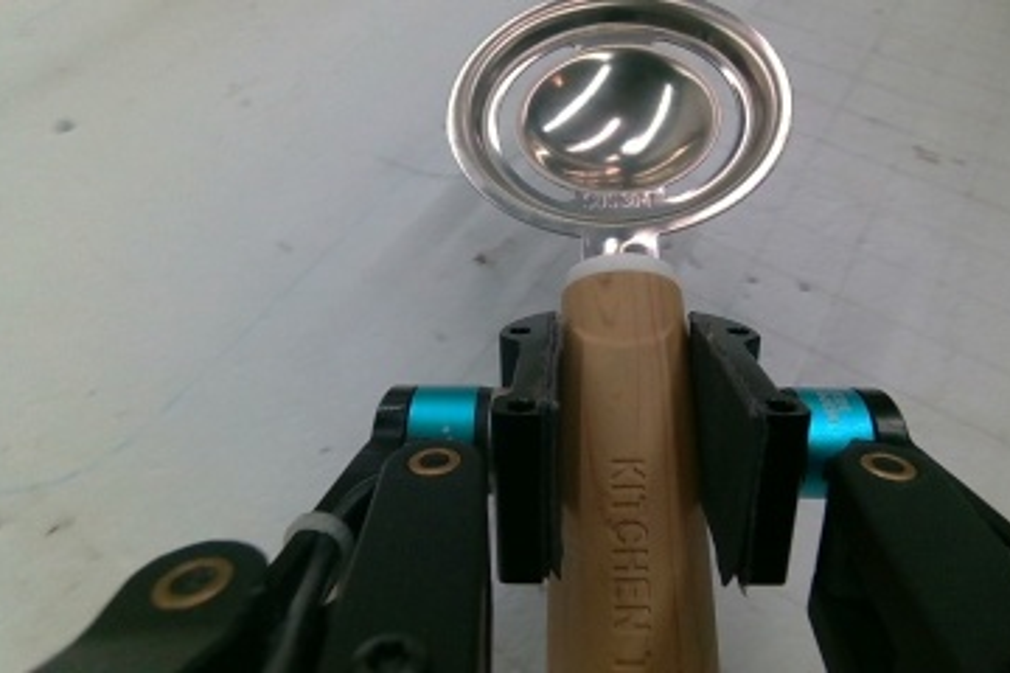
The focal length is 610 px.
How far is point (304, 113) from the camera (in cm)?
20.5
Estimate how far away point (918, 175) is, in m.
0.190
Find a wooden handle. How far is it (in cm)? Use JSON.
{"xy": [632, 587], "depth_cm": 7.2}
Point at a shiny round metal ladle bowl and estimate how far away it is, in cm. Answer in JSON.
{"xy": [618, 105], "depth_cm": 12.4}
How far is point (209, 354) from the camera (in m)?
0.154
